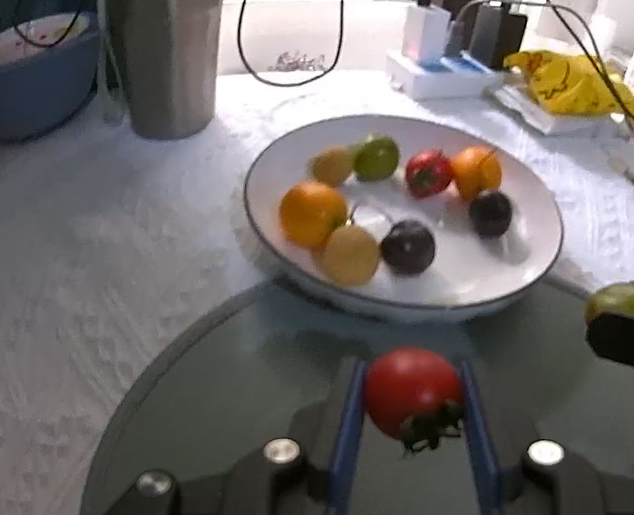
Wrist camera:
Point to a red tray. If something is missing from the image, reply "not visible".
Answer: not visible
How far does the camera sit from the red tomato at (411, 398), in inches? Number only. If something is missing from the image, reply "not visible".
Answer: 4.1
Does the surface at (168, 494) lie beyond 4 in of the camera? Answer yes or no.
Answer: No
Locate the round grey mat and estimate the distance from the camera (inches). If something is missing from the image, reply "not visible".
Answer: (246, 373), 7.1 in
